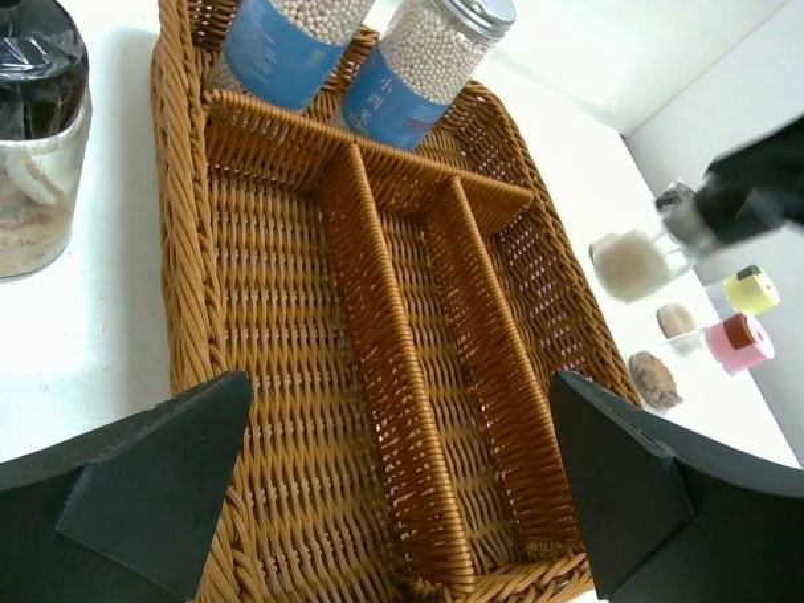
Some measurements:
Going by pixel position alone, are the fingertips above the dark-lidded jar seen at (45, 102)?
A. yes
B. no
B. no
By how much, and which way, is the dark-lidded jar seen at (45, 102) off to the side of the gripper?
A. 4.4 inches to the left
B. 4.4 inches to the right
A. 4.4 inches to the left
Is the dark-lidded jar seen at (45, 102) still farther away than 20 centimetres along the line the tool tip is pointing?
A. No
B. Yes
A. No
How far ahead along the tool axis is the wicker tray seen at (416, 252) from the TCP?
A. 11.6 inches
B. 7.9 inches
B. 7.9 inches
